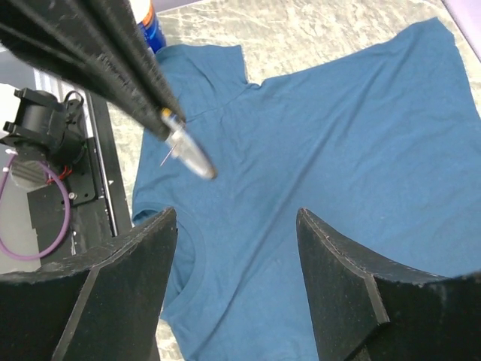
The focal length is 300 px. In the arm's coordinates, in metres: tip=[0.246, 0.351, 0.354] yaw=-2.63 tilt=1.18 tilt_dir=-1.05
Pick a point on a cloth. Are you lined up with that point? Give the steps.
Cloth: pixel (364, 139)
Where the gripper would land if it went straight down: (246, 253)
Offset right in the picture ≈ 0.208 m
Offset up in the picture ≈ 0.196 m
Picture right, in the arm's axes = (cos(yaw), sin(yaw)) = (cos(-2.63), sin(-2.63)) = (-0.872, -0.490)
Picture up, in the arm's axes = (-sin(yaw), cos(yaw)) = (0.490, -0.872)
Move = offset right * picture right + offset up * picture up = 0.208 * (-0.872, -0.490) + 0.196 * (0.490, -0.872) = (-0.085, -0.273) m
Target = tip + move = (0.246, 0.351) + (-0.085, -0.273) = (0.161, 0.078) m
Length of the move = sqrt((-0.085)^2 + (-0.273)^2) = 0.286 m
Lined up (within 0.02 m)? 0.286 >= 0.02, so no
